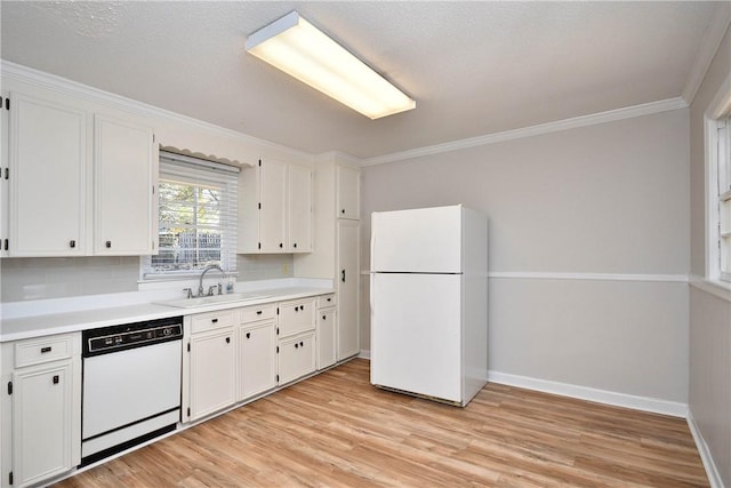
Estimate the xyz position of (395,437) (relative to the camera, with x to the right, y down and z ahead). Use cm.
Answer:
(22, 140, 259)

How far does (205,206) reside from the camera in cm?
354

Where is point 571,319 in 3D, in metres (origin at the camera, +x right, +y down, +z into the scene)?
(1.88, 0.69, 3.26)

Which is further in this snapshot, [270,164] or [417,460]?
[270,164]

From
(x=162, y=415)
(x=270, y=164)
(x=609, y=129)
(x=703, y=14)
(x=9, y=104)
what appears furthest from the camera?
(x=270, y=164)

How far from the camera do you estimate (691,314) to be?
107 inches

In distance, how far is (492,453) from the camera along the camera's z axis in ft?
7.77

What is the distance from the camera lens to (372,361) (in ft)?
11.4

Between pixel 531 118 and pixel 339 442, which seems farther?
pixel 531 118

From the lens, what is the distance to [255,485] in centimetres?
207

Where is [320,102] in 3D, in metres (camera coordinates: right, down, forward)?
(-0.36, -1.12, 2.83)

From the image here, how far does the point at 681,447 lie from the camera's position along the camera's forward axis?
7.84ft

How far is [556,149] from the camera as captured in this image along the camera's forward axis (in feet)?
11.0

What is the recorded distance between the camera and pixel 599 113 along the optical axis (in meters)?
3.10

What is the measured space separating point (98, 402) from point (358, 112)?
2746 millimetres

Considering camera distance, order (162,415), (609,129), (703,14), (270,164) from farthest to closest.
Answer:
(270,164) > (609,129) > (162,415) > (703,14)

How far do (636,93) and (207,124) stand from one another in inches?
138

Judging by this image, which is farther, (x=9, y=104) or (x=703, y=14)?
(x=9, y=104)

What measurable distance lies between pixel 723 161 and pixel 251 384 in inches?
147

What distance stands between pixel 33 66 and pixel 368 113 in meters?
2.15

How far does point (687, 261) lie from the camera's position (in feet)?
9.24

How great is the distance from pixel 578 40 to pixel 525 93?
2.20 feet

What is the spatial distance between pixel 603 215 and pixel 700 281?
3.06 feet
